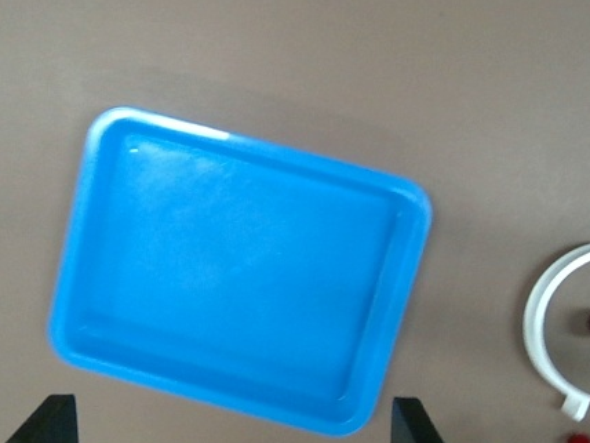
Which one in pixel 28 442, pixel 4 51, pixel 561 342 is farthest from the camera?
pixel 561 342

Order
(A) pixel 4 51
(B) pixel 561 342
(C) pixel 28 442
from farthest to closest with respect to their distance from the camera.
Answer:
(B) pixel 561 342 > (A) pixel 4 51 > (C) pixel 28 442

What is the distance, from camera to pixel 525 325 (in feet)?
1.78

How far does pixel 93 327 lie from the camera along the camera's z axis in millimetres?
549

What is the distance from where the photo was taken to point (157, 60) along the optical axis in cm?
51.8

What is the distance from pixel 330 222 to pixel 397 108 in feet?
0.42

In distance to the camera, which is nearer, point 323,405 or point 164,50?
point 164,50

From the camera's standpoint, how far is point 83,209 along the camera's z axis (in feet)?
1.67

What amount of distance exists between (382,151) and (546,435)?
346 millimetres

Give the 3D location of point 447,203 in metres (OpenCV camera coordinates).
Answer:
(0.151, -0.018, 0.539)

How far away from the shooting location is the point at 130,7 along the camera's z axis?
0.51 meters

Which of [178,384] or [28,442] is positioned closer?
[28,442]

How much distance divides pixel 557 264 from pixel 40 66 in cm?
54.8

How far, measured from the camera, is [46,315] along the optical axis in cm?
54.8

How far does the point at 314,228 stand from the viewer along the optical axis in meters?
0.54

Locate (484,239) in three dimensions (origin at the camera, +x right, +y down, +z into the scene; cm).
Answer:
(18.9, 1.8, 54.4)

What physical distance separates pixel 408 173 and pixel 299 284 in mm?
156

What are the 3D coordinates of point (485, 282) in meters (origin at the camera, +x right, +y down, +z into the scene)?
(0.193, 0.061, 0.550)

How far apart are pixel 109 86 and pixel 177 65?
2.78 inches

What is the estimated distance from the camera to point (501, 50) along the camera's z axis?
0.52 metres

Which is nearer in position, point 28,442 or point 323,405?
point 28,442

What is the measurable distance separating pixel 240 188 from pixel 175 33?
0.16m

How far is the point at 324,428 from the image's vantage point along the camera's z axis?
0.53 m
